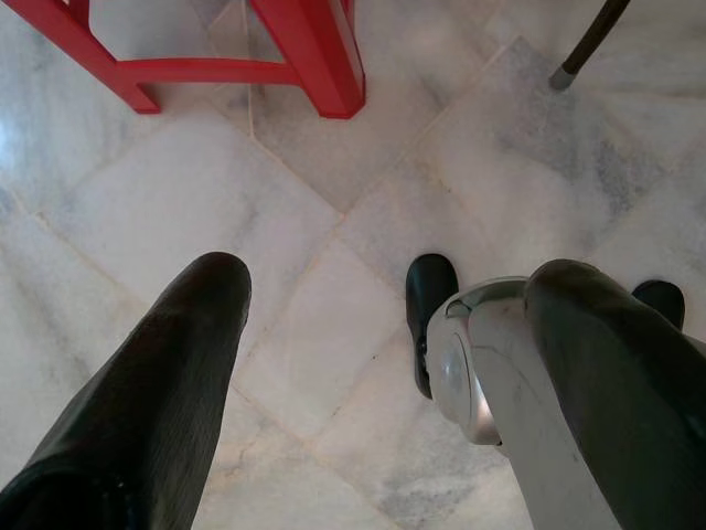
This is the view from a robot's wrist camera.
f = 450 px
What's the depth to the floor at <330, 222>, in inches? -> Somewhere near 24.5 in.
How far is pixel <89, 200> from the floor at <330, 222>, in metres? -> Straight line: 0.357 m.
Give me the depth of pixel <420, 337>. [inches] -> The depth is 22.2 in.
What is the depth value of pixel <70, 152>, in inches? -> About 25.4 in from the camera.
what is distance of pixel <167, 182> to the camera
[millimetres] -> About 635 mm from the camera.
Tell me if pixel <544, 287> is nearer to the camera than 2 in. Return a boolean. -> False
